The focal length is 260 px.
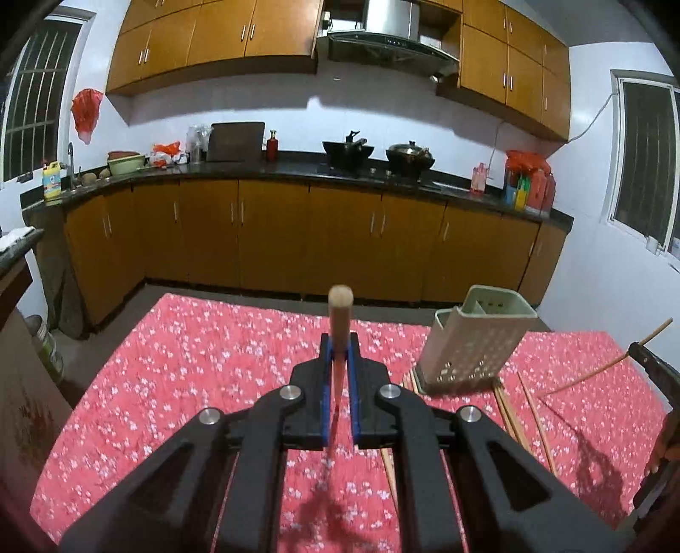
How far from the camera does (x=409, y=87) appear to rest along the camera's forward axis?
146.2 cm

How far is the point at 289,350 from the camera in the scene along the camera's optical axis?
0.365 metres

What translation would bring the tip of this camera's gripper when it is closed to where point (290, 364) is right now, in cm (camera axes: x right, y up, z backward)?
(-6.7, -8.5, -21.3)

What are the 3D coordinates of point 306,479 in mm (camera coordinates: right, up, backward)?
(-33, -200, -201)

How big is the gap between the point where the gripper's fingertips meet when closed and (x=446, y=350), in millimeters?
201

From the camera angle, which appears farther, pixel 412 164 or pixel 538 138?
pixel 538 138

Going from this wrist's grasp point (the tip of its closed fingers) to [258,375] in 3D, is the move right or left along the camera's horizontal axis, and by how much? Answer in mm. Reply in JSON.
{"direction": "left", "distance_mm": 106}

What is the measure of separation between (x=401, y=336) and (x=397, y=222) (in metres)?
1.038

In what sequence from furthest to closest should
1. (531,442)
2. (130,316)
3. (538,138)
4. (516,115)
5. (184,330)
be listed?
(538,138) > (516,115) > (130,316) > (184,330) > (531,442)

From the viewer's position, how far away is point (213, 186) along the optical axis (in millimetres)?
1212

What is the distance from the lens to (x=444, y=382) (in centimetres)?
31.0

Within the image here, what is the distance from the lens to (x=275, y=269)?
1469 millimetres

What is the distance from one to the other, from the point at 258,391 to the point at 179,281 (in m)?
1.515

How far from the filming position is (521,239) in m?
1.428

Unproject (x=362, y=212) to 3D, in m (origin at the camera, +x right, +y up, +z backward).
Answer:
(0.123, 0.341, -1.328)

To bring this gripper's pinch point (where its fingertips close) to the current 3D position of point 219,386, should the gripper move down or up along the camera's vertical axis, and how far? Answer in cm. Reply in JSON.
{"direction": "down", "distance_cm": 10.3}

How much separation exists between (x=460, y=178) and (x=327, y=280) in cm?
129.6

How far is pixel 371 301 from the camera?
1609 mm

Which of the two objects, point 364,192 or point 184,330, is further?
point 364,192

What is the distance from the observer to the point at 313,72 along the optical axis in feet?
4.478

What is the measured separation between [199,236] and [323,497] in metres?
1.467

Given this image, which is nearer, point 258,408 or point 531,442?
point 258,408

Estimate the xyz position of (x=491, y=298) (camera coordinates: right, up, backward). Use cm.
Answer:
(20.7, -2.8, -31.1)

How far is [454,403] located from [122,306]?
1798 millimetres

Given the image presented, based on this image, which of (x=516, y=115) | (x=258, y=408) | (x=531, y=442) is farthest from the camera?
(x=516, y=115)

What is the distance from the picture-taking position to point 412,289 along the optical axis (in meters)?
1.573

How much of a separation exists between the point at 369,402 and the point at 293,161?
70.01 inches
